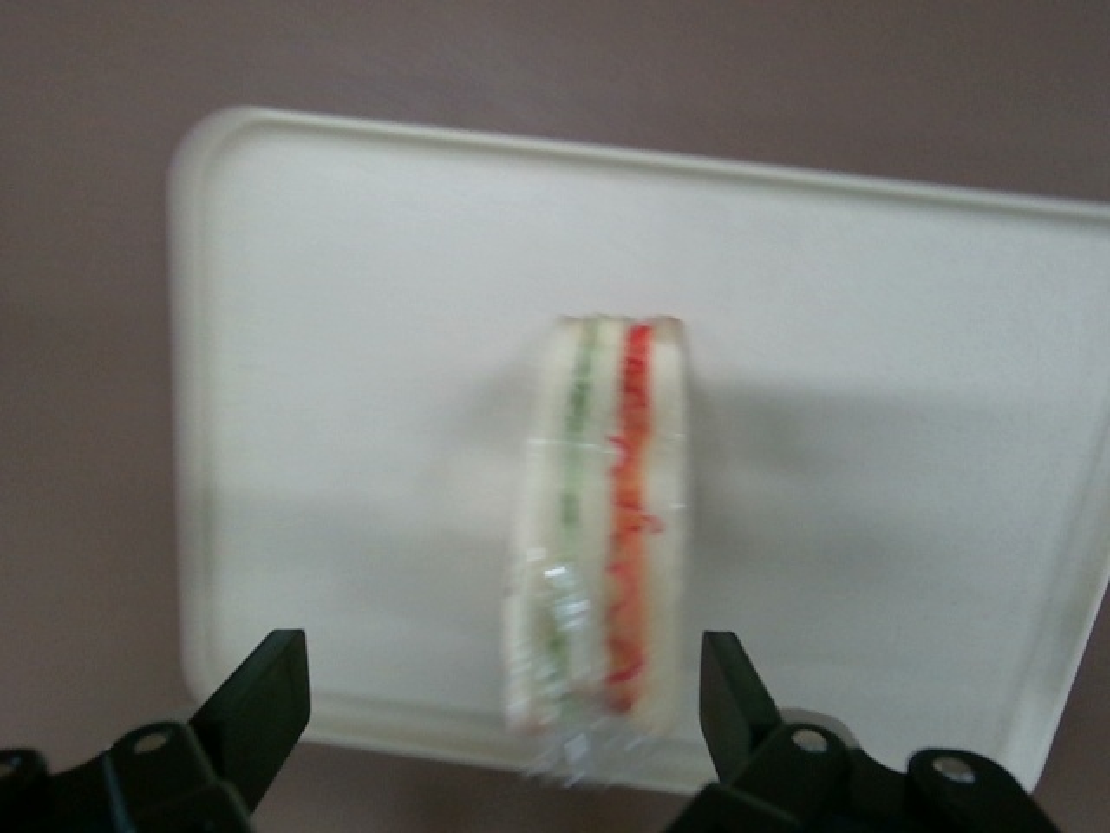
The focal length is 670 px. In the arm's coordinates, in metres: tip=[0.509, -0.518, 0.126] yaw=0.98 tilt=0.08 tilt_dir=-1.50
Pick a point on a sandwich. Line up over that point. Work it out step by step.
Sandwich: at (597, 521)
Where the gripper would land: (528, 565)
Offset right in the image ≈ 0.022 m
Offset up in the image ≈ 0.014 m
Image right, in the arm's axes = (cos(yaw), sin(yaw)) = (cos(0.98), sin(0.98)) = (0.557, 0.830)
Image up, in the arm's axes = (-sin(yaw), cos(yaw)) = (-0.830, 0.557)
Move = offset right × image right + offset up × image up = 0.022 × (0.557, 0.830) + 0.014 × (-0.830, 0.557) = (0.001, 0.026) m
Target = tip + move = (0.509, -0.518) + (0.001, 0.026) = (0.510, -0.492) m
Distance to move = √(0.001² + 0.026²) = 0.026 m
Lined up to begin with (within 0.02 m)? 0.026 ≥ 0.02, so no
